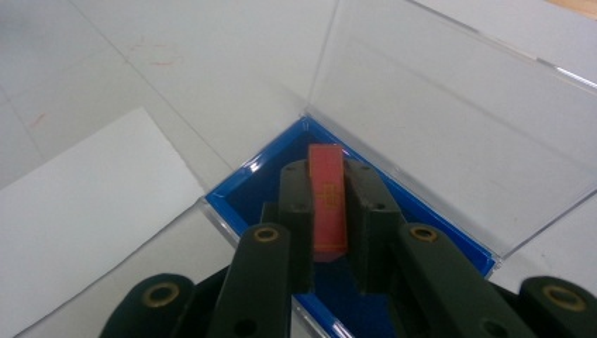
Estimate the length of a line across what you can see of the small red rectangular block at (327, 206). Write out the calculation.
Real size ≈ 3.8 cm
Endpoints: (325, 145), (330, 261)
Size in the image = √((330 − 325)² + (261 − 145)²) = 116 px
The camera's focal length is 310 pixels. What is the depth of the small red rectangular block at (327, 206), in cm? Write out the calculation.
Depth = focal length × real size / size in the image = 310 × 3.8 / 116 = 10.2 cm
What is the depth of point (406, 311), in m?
0.067
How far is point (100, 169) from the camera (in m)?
0.207
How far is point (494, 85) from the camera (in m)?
0.223
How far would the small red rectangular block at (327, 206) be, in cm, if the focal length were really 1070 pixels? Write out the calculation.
Depth = focal length × real size / size in the image = 1070 × 3.8 / 116 = 35.1 cm
